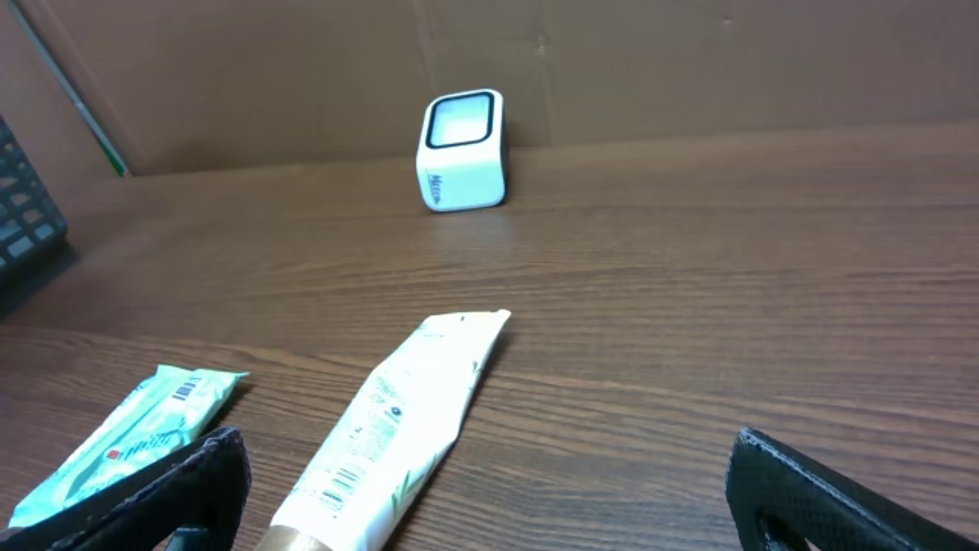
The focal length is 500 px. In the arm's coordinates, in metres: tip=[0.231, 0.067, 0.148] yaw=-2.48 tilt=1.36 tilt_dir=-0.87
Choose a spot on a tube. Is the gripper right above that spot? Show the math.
Tube: pixel (392, 436)
Going straight down, the gripper lands: below the picture
Gap right in the picture ≈ -0.079 m
Gap up in the picture ≈ 0.108 m
Picture right, in the arm's axes = (cos(yaw), sin(yaw)) = (cos(-2.48), sin(-2.48)) = (-0.789, -0.614)
Picture up, in the arm's axes = (-sin(yaw), cos(yaw)) = (0.614, -0.789)
Move = gap right × picture right + gap up × picture up = -0.079 × (-0.789, -0.614) + 0.108 × (0.614, -0.789) = (0.129, -0.037) m
New position = tip + move = (0.231, 0.067) + (0.129, -0.037) = (0.360, 0.030) m
Length of the move = √(0.129² + (-0.037)²) = 0.134 m
Lined up (within 0.02 m)? 0.134 ≥ 0.02, so no
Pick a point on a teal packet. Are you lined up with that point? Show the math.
Teal packet: pixel (164, 412)
Going straight down, the gripper lands: below the picture
Gap right in the picture ≈ -0.249 m
Gap up in the picture ≈ 0.152 m
Picture right, in the arm's axes = (cos(yaw), sin(yaw)) = (cos(-2.48), sin(-2.48)) = (-0.789, -0.614)
Picture up, in the arm's axes = (-sin(yaw), cos(yaw)) = (0.614, -0.789)
Move = gap right × picture right + gap up × picture up = -0.249 × (-0.789, -0.614) + 0.152 × (0.614, -0.789) = (0.290, 0.033) m
New position = tip + move = (0.231, 0.067) + (0.290, 0.033) = (0.521, 0.100) m
Length of the move = √(0.290² + 0.033²) = 0.292 m
Lined up (within 0.02 m)? 0.292 ≥ 0.02, so no
